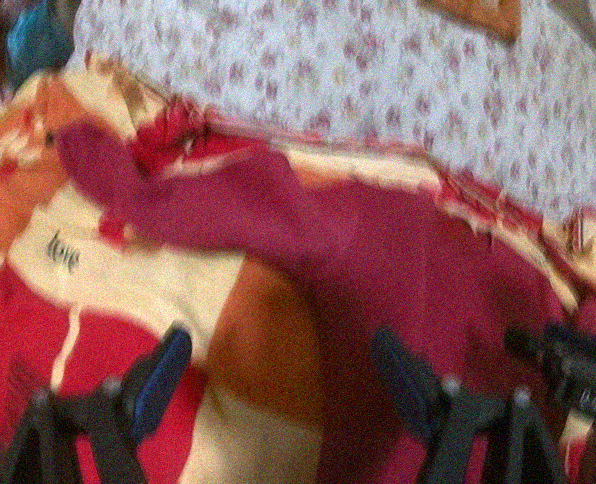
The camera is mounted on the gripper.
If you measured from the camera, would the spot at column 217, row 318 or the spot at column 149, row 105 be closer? The spot at column 217, row 318.
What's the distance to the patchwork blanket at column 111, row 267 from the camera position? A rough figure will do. Around 21cm.
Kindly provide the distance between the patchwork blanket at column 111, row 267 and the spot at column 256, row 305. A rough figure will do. Around 14cm.
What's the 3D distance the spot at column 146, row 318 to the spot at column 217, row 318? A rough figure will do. Around 5cm.
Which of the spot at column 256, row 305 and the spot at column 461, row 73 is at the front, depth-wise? The spot at column 256, row 305.
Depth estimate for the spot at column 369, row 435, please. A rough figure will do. Around 12cm.
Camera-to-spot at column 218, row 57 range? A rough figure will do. Around 38cm.
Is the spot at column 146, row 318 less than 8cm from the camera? No.
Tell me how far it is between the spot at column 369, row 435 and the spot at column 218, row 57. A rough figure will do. Around 52cm.
